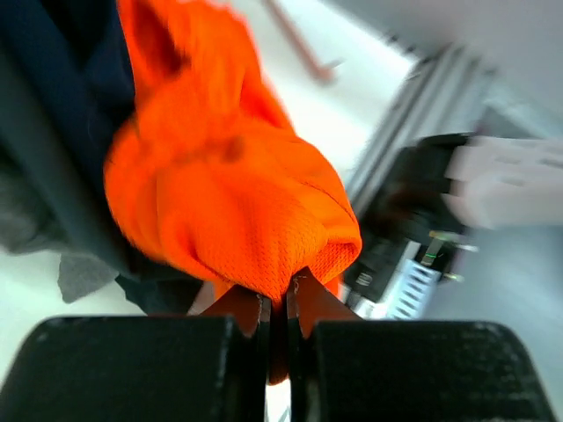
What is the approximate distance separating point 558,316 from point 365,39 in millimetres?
455

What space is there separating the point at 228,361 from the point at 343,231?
90mm

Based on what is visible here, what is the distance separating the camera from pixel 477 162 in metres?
0.27

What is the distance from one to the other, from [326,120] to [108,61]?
32.1 centimetres

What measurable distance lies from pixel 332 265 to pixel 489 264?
40.4 centimetres

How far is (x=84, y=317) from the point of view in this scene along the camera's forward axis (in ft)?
0.11

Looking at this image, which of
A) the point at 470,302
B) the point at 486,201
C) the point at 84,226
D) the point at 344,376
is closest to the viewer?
the point at 344,376

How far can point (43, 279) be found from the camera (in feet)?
1.12

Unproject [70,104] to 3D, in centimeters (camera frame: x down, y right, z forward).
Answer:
(-5.0, -9.8, 15.9)

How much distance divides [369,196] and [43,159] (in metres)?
0.34

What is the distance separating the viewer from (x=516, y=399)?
0.03 meters

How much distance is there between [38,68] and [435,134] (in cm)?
45.6

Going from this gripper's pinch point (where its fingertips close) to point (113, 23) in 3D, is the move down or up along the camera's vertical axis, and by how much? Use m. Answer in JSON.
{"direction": "up", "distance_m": 0.108}

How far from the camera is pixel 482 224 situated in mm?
268

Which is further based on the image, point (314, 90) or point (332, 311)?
point (314, 90)

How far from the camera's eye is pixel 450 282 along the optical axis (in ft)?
1.38

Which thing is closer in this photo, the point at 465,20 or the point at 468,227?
the point at 468,227

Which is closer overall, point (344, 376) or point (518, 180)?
point (344, 376)

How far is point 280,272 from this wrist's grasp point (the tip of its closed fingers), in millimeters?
53

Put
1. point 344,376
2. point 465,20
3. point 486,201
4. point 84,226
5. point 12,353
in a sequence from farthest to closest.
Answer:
point 465,20, point 12,353, point 486,201, point 84,226, point 344,376

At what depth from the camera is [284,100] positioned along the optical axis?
1.453 ft

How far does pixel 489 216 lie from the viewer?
0.843ft

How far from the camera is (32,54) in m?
0.14

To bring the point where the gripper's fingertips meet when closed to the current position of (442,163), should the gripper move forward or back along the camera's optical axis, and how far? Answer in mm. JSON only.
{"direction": "forward", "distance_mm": 140}

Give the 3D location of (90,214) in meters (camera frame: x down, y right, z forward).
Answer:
(0.002, -0.113, 0.202)

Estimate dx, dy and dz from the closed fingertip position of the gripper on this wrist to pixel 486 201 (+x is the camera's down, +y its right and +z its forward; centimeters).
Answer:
(-2.4, 15.4, 10.0)

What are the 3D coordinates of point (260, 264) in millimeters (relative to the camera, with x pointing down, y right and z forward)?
(15, -6, 96)
